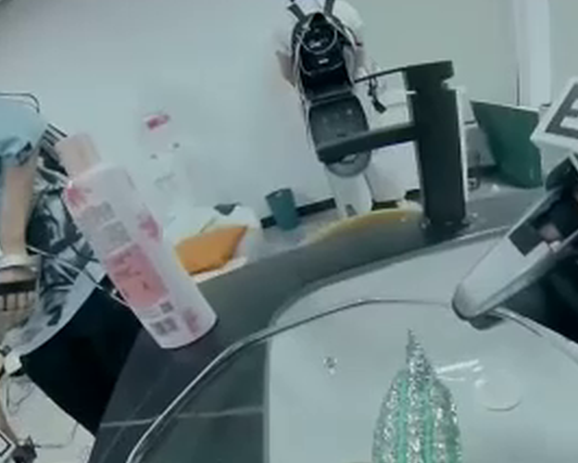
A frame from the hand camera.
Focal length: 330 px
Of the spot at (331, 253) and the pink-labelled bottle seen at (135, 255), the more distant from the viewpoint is the spot at (331, 253).
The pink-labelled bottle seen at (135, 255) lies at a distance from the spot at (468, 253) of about 333 mm.
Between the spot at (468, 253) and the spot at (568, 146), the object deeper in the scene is the spot at (468, 253).
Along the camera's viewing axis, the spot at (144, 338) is 392 mm out.
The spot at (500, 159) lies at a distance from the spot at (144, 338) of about 2657 mm.
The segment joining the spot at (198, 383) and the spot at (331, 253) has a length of 216 mm.
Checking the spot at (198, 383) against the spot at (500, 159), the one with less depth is the spot at (198, 383).
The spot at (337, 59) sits 1871 mm from the camera.
